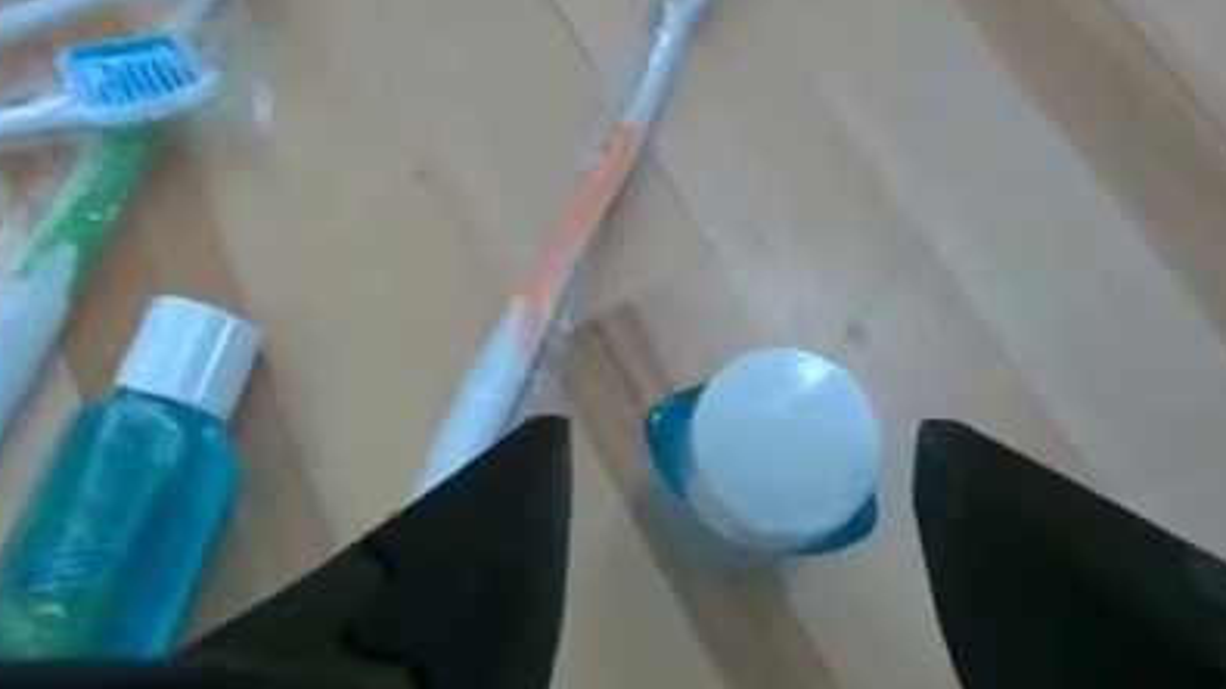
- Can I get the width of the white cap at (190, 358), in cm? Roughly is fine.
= 2
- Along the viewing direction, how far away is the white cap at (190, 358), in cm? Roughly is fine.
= 19
